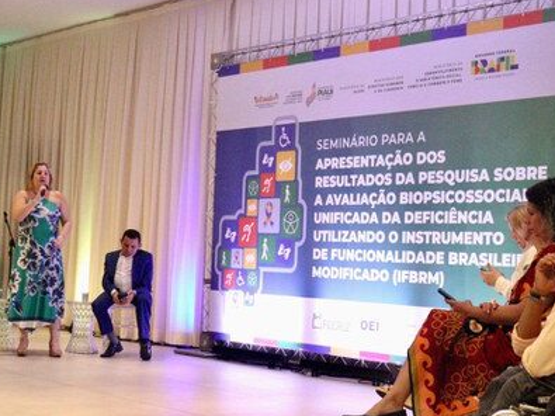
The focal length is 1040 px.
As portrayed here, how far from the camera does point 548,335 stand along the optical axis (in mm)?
3070

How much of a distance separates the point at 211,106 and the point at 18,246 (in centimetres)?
233

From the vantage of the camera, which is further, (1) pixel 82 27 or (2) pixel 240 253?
(1) pixel 82 27

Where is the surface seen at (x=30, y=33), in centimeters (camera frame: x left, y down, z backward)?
(281, -199, -1176)

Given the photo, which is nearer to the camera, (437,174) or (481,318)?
(481,318)

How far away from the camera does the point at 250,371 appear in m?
7.75

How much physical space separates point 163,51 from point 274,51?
66.0 inches

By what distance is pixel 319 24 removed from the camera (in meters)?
8.42

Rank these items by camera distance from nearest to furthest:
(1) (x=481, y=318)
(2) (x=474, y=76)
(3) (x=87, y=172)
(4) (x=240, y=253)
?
1. (1) (x=481, y=318)
2. (2) (x=474, y=76)
3. (4) (x=240, y=253)
4. (3) (x=87, y=172)

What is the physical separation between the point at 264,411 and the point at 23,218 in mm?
2897

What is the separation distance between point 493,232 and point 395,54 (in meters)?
1.59

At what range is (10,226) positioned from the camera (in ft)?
39.6

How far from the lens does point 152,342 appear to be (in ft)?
32.1

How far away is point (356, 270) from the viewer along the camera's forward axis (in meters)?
7.49

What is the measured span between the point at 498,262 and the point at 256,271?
7.76 feet

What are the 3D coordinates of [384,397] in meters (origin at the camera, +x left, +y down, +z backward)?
(-0.41, 0.72, -4.01)

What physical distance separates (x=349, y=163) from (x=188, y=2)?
299 cm

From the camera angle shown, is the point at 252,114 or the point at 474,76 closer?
the point at 474,76

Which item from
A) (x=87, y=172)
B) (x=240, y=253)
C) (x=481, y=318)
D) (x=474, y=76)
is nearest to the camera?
(x=481, y=318)

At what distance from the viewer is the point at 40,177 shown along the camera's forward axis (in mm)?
7684

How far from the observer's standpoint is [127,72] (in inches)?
412

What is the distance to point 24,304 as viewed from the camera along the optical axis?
7742mm

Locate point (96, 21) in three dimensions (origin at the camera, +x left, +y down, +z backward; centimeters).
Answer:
(192, -197, -1101)
